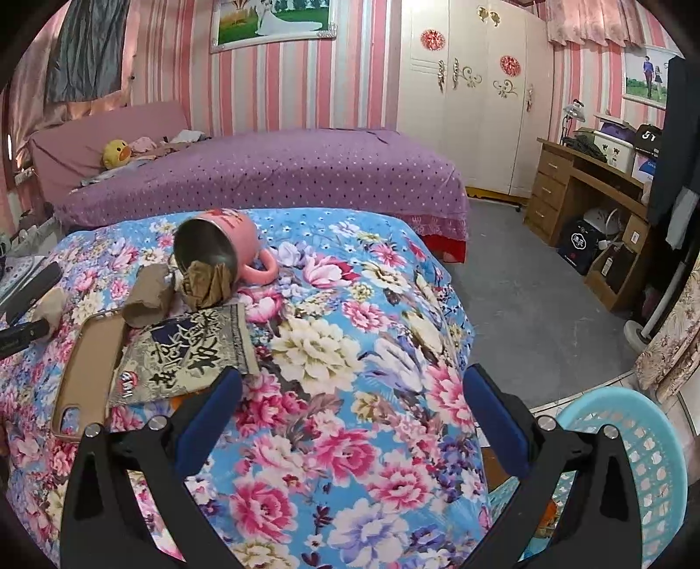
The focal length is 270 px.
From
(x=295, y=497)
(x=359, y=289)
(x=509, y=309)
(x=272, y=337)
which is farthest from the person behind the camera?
(x=509, y=309)

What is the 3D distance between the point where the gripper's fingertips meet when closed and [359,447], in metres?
0.056

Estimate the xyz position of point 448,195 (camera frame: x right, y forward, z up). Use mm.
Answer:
(348, 878, 328)

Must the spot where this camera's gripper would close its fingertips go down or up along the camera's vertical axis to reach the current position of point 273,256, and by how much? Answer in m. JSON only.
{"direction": "up", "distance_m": 0.069}

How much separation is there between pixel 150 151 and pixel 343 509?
245.6cm

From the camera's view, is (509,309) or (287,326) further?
(509,309)

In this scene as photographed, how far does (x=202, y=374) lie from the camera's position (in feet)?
0.459

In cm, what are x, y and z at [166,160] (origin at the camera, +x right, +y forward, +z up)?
(-110.5, 120.7, 76.3)

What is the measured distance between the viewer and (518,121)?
1.782m

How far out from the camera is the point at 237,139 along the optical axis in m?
1.624

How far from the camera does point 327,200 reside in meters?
0.894

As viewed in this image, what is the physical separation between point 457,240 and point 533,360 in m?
0.537

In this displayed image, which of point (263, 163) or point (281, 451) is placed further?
point (263, 163)

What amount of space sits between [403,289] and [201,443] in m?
0.217

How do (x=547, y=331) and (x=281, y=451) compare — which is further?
(x=547, y=331)

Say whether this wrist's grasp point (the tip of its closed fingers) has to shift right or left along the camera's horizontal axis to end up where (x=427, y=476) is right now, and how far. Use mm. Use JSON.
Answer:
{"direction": "right", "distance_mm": 42}

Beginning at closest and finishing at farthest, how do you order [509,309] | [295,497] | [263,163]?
[295,497] < [263,163] < [509,309]

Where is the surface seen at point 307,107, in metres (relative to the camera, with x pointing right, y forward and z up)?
(-0.441, 2.287, 1.831)

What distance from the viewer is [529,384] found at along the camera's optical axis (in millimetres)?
704

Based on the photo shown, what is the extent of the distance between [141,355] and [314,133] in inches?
73.36

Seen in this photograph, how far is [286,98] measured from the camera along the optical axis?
2.208m

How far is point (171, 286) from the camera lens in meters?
0.215

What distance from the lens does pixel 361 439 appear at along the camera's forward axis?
140 millimetres

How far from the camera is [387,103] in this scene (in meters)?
2.280

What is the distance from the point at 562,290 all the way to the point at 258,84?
3117 millimetres

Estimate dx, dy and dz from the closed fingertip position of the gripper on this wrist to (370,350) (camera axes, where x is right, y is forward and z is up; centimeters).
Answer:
(1.3, 5.7, -0.8)

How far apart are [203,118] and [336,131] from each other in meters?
1.755
